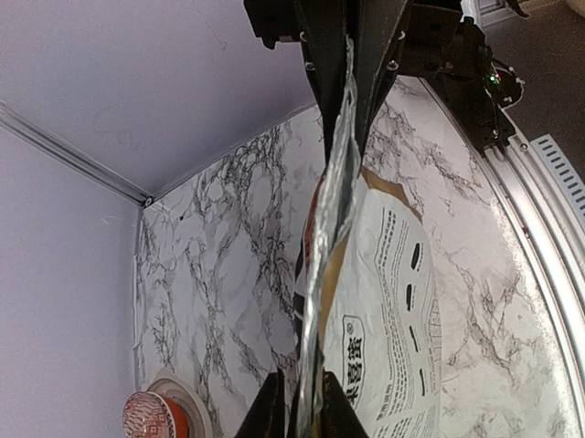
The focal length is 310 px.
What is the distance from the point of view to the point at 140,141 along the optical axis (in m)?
0.634

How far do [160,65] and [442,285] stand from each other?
1.943 ft

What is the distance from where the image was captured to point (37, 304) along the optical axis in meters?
0.426

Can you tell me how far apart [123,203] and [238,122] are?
37.6 centimetres

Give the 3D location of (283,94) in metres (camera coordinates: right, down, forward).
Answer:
(-0.030, -0.274, 0.606)

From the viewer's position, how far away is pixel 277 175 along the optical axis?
21.21 inches

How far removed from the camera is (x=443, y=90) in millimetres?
435

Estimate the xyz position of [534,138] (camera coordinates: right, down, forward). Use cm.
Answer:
(33.5, -12.4, 33.8)

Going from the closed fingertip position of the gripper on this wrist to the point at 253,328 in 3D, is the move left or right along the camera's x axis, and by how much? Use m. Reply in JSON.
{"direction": "left", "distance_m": 0.068}

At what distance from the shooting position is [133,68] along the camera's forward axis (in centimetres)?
47.9

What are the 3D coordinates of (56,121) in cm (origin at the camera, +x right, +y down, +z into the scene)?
(-53.9, -23.1, 51.5)

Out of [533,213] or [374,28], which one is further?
[533,213]

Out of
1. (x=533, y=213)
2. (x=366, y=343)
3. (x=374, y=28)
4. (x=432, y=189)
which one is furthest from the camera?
(x=432, y=189)

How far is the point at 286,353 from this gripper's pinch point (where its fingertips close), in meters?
0.337

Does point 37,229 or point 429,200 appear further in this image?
point 37,229

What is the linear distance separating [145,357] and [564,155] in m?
0.802

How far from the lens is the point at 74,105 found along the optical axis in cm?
49.9

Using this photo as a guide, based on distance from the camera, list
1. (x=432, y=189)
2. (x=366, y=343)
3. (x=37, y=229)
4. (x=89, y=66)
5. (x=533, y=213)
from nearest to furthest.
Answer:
(x=366, y=343) < (x=533, y=213) < (x=432, y=189) < (x=89, y=66) < (x=37, y=229)

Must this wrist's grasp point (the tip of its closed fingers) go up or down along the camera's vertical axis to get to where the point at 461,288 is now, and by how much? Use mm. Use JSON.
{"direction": "down", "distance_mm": 22}

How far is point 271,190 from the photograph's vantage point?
0.531 m

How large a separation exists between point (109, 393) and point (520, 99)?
0.912 m

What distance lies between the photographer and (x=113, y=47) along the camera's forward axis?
0.429 metres

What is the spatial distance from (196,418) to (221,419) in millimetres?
45

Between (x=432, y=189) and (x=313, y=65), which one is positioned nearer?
(x=313, y=65)

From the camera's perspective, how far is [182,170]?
29.23 inches

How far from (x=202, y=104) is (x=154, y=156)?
0.636 feet

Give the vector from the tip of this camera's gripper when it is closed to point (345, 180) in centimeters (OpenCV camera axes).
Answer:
(1.4, -6.7, 0.2)
